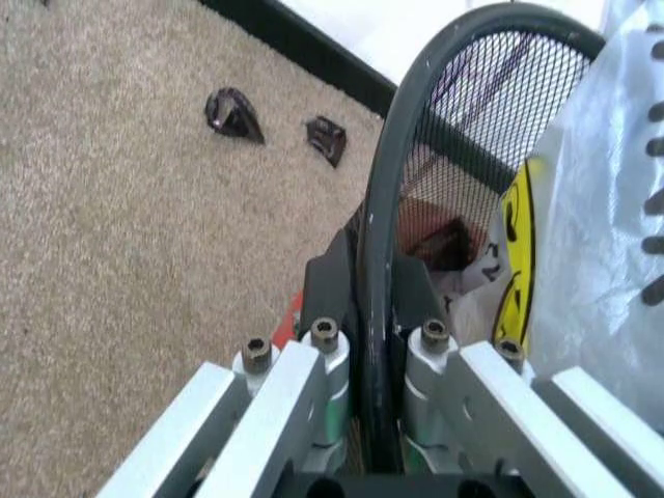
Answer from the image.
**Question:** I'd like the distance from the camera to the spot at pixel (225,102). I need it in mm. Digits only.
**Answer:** 392

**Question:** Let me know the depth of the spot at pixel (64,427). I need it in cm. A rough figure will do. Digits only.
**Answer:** 25

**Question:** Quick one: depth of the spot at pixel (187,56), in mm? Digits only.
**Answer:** 382

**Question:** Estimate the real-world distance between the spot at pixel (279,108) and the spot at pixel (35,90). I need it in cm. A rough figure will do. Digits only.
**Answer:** 24

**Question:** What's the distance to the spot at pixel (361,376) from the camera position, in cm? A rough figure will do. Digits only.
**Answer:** 9

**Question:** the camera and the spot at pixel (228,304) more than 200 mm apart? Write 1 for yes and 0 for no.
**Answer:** 1

